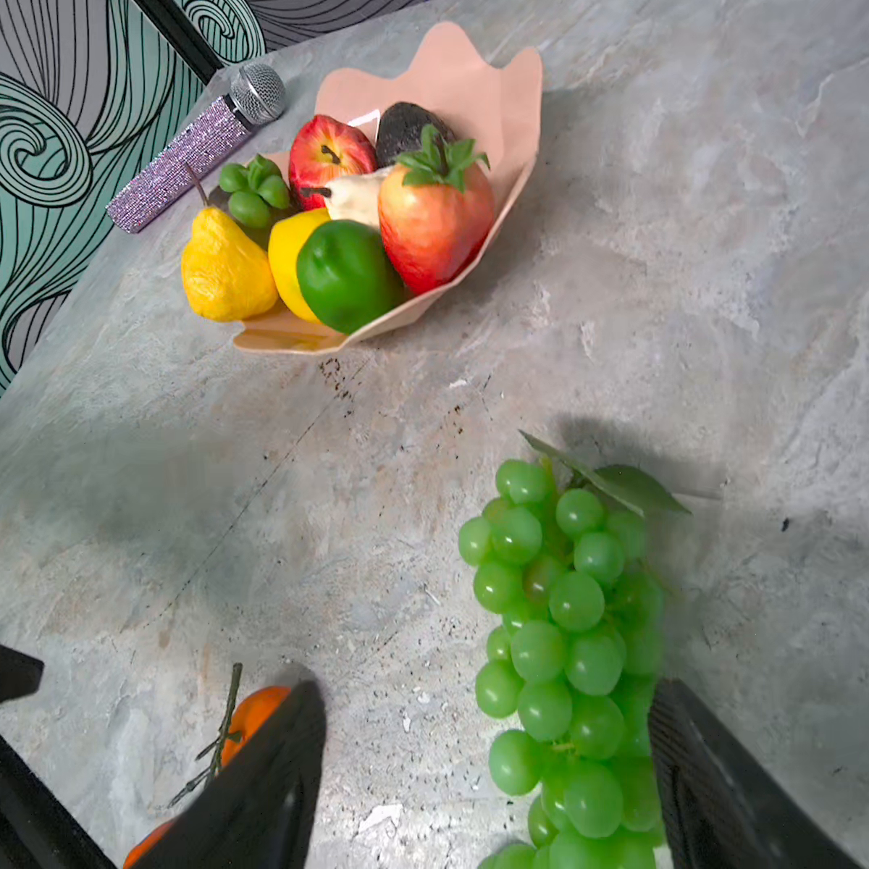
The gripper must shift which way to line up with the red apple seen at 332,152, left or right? Left.
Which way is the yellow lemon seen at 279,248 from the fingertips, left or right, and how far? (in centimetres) Left by 11.8 cm.
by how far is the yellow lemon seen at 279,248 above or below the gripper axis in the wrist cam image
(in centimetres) Up by 4.6 cm.
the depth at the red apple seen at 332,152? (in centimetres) 32.1 cm.
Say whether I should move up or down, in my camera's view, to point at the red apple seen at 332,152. Up.
